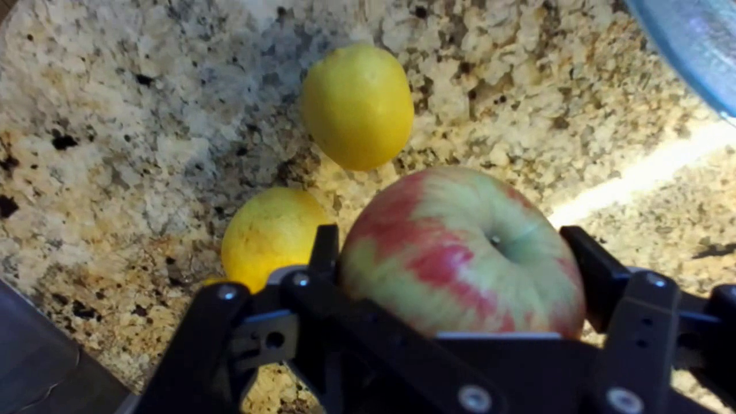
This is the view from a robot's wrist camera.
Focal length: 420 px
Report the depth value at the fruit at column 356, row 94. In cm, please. 18.9 cm
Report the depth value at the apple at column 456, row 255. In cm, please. 11.4 cm
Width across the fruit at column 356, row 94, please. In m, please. 0.053 m
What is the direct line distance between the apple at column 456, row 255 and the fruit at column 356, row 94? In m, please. 0.103 m
